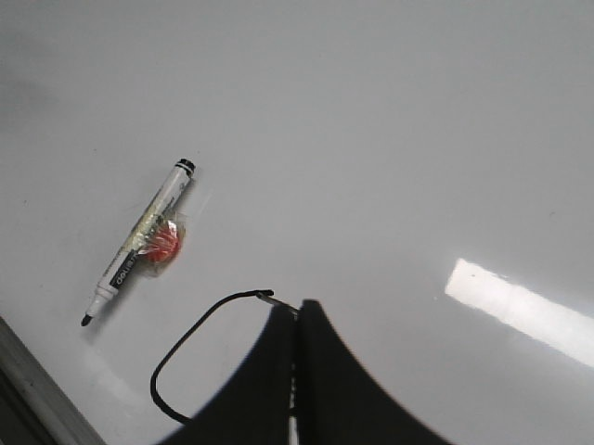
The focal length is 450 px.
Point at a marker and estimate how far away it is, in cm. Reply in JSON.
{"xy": [178, 180], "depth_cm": 33.9}
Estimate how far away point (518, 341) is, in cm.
25.2
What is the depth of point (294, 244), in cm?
31.4
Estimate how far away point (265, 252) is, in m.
0.316
